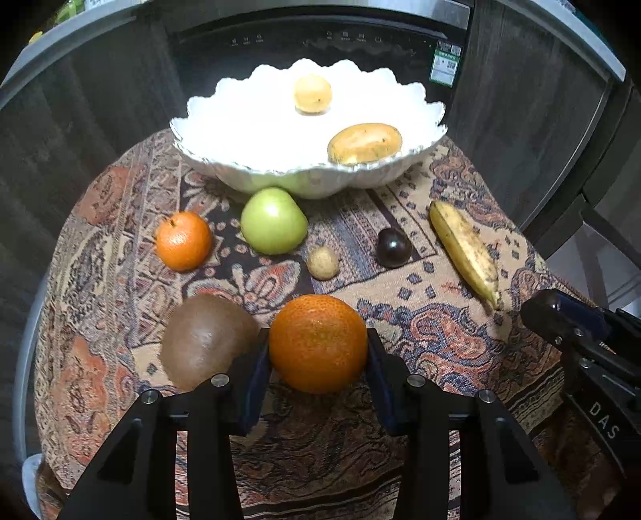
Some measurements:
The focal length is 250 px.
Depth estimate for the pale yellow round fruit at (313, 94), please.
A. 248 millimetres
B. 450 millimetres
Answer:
A
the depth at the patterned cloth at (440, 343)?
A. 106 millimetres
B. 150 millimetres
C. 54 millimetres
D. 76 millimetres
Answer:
B
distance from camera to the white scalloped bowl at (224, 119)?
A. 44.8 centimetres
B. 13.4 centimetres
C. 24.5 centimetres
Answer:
C
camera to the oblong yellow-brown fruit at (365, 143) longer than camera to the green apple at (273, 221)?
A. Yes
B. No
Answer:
A
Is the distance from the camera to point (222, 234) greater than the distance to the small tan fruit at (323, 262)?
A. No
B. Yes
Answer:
B
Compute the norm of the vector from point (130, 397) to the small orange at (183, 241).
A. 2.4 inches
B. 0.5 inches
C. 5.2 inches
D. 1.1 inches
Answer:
C
